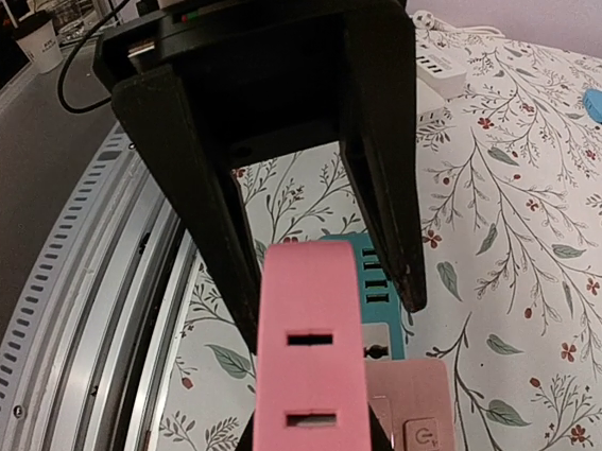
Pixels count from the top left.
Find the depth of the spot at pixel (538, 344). Looks like 198 mm.
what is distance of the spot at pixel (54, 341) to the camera I'd say 227 mm.
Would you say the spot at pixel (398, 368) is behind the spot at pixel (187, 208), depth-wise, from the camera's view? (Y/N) Y
